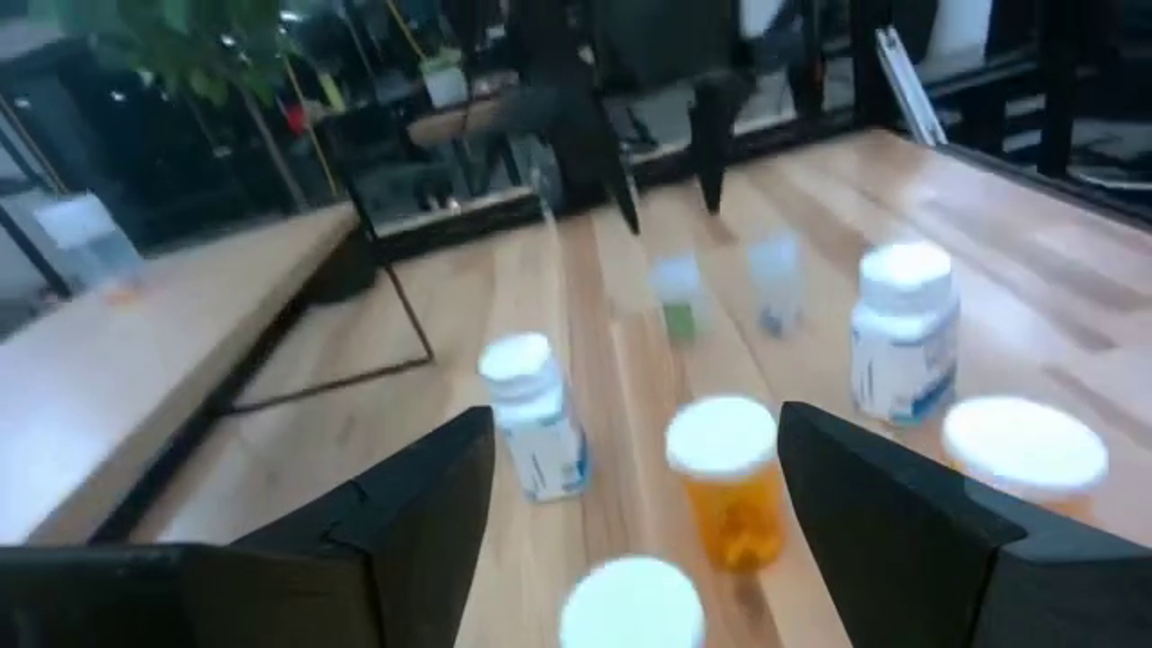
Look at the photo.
When the white cap @ (634,609) is moved to the white bottle @ (906,314), is the motion up or down in the image?
Answer:
up
left or right: which way should the white bottle @ (906,314) move to be centred horizontally in the shot?
Answer:
left
Which horizontal direction does the white bottle @ (906,314) take toward the orange bottle @ (722,431) in this image, right or left?
Answer:
left
